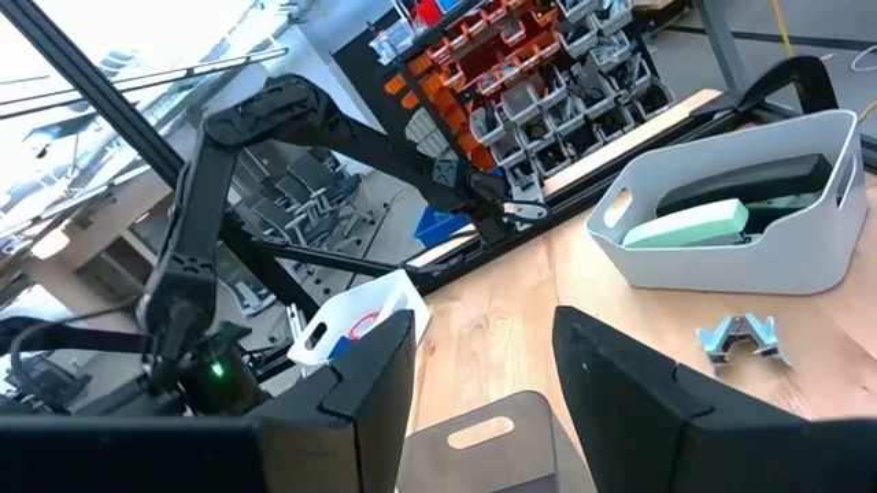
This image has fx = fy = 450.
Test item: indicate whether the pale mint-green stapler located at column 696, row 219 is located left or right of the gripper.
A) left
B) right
B
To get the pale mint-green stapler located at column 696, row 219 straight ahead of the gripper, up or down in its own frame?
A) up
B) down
B
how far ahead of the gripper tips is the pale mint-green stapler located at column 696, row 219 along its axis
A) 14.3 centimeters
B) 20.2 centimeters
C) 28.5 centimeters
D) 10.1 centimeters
C
